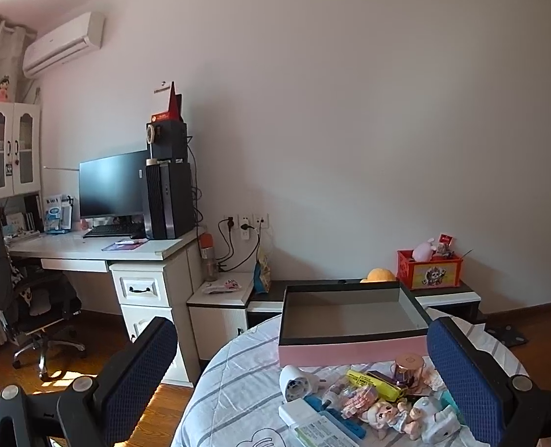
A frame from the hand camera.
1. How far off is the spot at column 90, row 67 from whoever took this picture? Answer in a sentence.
In this image, the depth of the spot at column 90, row 67 is roughly 164.0cm.
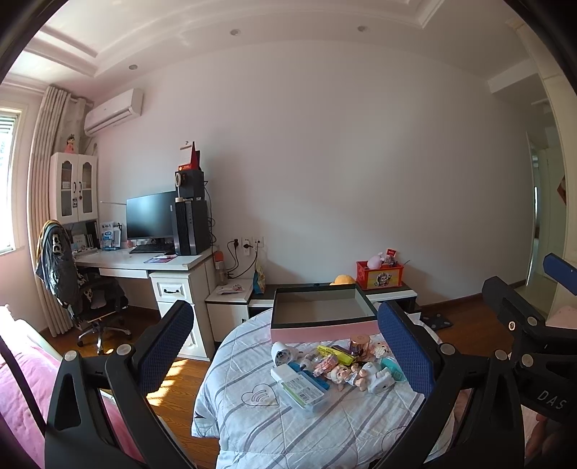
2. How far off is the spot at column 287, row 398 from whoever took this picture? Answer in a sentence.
In this image, the depth of the spot at column 287, row 398 is roughly 32.3cm.
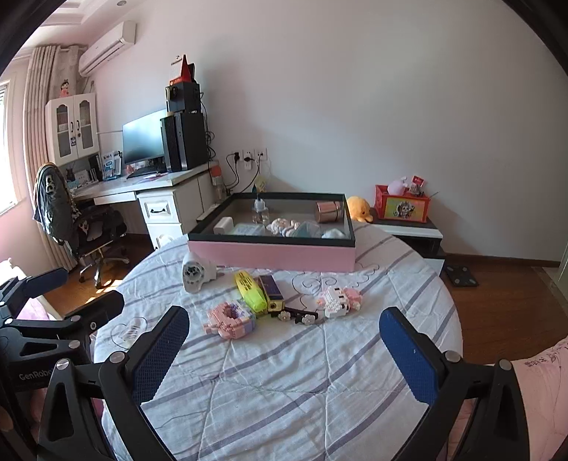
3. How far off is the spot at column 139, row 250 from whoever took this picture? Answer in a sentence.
In this image, the depth of the spot at column 139, row 250 is roughly 183.4cm.
